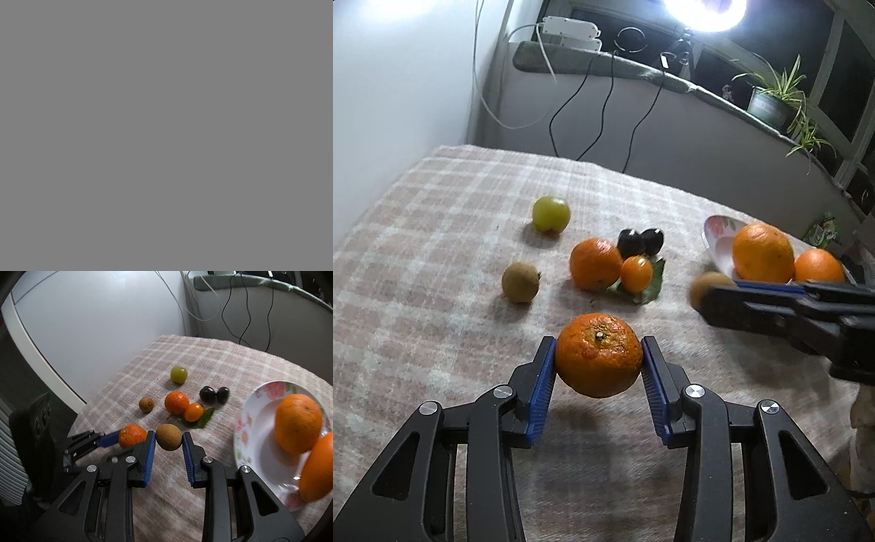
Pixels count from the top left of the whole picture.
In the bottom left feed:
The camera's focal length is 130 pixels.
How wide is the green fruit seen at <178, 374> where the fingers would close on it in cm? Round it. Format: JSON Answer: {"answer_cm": 3}
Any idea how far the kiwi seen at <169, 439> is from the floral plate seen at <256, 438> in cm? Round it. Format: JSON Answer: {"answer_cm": 11}
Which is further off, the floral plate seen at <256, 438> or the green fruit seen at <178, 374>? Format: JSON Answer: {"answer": "green fruit"}
